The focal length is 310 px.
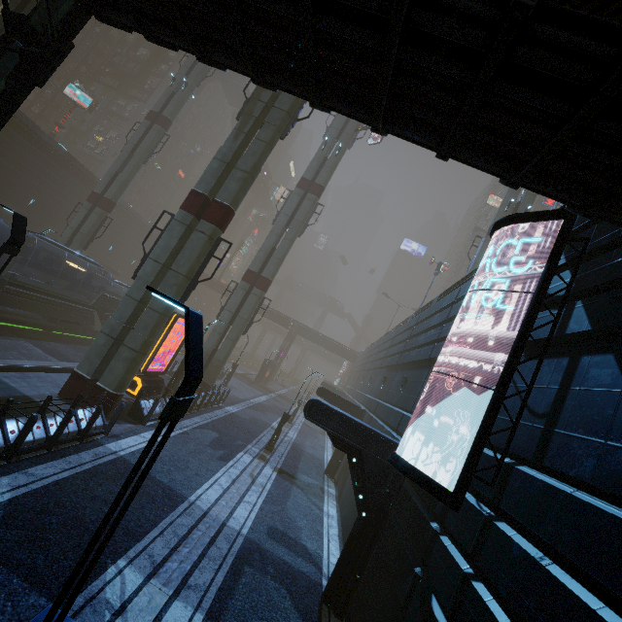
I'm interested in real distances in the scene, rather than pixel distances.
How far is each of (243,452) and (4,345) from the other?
569 inches

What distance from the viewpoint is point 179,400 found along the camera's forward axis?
3006mm

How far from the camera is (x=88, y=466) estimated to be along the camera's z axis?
30.8 ft

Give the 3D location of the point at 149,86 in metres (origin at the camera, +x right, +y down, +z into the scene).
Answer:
(-27.45, -38.16, 52.75)

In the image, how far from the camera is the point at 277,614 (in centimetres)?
770

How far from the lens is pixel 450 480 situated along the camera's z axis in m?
6.97

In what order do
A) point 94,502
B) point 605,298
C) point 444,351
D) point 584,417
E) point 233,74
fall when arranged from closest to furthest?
point 584,417, point 605,298, point 94,502, point 444,351, point 233,74

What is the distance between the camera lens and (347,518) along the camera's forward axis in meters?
13.9

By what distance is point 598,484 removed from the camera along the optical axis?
3.95 meters

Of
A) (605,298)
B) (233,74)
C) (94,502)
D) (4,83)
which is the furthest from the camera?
(233,74)

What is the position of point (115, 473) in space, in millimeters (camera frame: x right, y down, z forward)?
(-6090, 5063, 9672)

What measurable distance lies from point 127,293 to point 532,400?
556 inches

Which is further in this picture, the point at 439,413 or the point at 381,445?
the point at 381,445

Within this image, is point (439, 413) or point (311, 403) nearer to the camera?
point (439, 413)

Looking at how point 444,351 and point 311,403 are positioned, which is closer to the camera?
point 311,403

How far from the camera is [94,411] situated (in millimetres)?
10375

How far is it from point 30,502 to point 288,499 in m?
9.83

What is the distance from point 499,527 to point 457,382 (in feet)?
16.7

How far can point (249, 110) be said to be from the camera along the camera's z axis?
48.0ft

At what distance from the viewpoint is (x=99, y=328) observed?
25.3 metres

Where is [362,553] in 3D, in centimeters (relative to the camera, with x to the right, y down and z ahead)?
(149, 694, 890)

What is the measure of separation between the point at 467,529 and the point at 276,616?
218 inches

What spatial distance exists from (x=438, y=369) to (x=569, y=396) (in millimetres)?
6804
